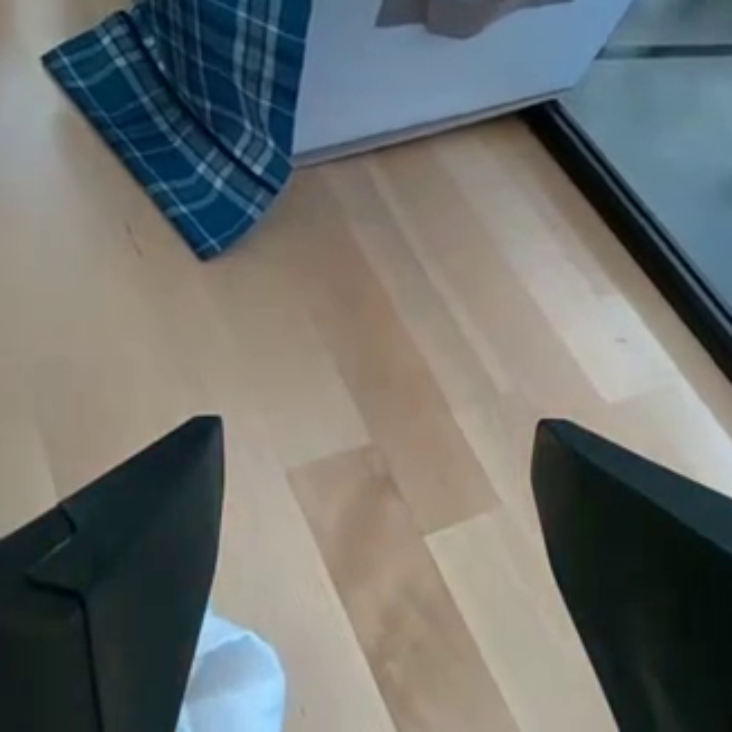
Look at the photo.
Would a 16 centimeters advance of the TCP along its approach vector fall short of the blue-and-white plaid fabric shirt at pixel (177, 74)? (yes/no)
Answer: Yes
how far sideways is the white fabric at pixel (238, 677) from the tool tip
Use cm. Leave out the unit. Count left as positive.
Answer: 4.0
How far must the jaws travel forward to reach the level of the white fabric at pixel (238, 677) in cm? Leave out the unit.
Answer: 10.3
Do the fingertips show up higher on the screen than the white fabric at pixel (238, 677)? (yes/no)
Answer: Yes
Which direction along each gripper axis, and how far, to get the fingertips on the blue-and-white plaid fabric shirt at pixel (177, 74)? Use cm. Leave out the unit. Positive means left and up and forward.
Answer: 8.7, 4.6, 31.9
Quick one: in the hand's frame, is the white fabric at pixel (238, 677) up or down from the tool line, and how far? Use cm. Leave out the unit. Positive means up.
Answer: -15.4
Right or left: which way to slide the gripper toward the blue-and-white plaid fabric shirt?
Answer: left
